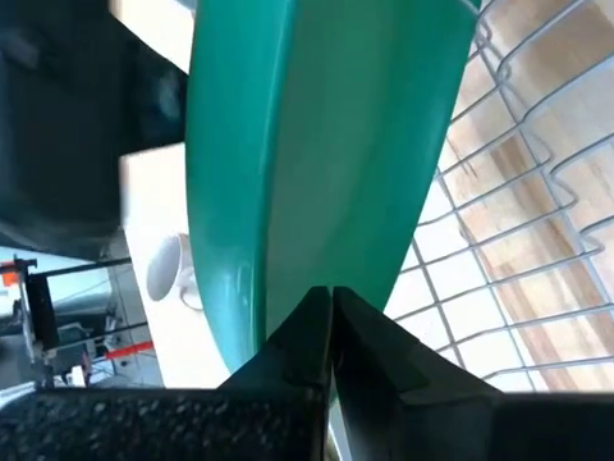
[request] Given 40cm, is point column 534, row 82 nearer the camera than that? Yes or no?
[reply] Yes
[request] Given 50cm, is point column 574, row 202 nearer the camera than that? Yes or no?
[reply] Yes
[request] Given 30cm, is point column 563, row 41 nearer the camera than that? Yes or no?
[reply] Yes
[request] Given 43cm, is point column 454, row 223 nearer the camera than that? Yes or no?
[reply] Yes
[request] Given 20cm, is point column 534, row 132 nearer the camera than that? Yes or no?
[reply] No
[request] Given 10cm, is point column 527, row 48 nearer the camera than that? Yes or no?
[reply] No
